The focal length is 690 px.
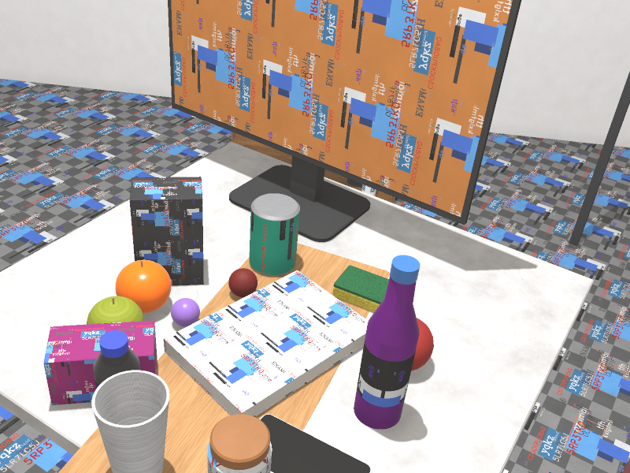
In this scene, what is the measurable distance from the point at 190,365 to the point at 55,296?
10.08 inches

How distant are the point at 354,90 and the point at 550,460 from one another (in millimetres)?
1137

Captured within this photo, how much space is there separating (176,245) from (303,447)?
1.162 ft

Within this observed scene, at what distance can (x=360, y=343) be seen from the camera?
94.9cm

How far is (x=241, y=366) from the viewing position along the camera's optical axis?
2.862 feet

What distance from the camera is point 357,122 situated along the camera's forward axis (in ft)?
3.60

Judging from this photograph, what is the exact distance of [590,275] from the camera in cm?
237.3

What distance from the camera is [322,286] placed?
105.7cm

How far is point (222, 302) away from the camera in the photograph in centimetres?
100.8

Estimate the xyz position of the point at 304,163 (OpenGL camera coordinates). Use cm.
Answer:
(-1.9, 12.9, -121.3)

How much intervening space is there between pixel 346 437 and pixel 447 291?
33.9cm

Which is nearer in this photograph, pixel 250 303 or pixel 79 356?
pixel 79 356

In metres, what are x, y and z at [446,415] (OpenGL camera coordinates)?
(0.165, -0.225, -0.866)

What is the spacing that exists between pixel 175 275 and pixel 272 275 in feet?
0.48

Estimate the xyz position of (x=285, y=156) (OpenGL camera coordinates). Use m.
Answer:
(-0.122, 0.329, -2.826)

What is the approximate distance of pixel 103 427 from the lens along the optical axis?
680 millimetres

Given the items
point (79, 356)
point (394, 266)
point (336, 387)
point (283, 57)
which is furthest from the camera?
point (283, 57)

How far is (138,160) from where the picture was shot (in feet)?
9.11

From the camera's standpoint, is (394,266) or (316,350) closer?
(394,266)

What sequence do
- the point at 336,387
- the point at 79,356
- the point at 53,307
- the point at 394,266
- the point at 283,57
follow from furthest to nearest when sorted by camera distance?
the point at 283,57 → the point at 53,307 → the point at 336,387 → the point at 79,356 → the point at 394,266

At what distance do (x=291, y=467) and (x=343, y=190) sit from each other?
62.2 cm

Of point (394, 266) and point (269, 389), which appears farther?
point (269, 389)

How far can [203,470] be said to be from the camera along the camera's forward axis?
770mm
